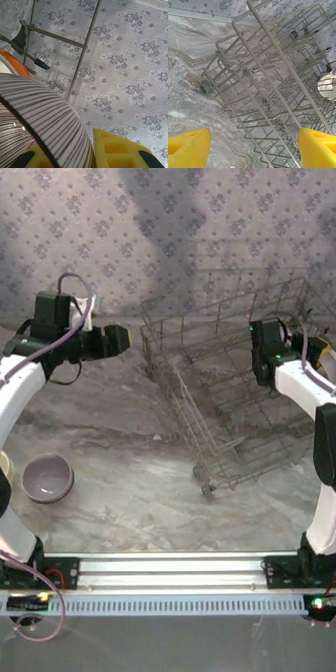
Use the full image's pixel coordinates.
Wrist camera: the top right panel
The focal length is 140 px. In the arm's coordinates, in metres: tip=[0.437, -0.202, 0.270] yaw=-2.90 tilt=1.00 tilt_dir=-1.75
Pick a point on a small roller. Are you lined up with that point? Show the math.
Small roller: pixel (206, 87)
Spot straight below the gripper: (190, 142)
Gap right in the picture ≈ 0.007 m
Gap up in the picture ≈ 0.114 m
Picture right, in the arm's axes = (cos(yaw), sin(yaw)) = (cos(-2.90), sin(-2.90)) = (-0.971, -0.239)
Picture up, in the arm's axes = (-sin(yaw), cos(yaw)) = (0.239, -0.971)
Move = gap right · picture right + gap up · picture up = 0.007 · (-0.971, -0.239) + 0.114 · (0.239, -0.971) = (0.020, -0.112) m
Target = tip + move = (0.437, -0.202) + (0.020, -0.112) = (0.457, -0.314) m
Length of the move = √(0.020² + (-0.112)²) = 0.114 m
Lined up (within 0.02 m)? 0.114 ≥ 0.02, so no
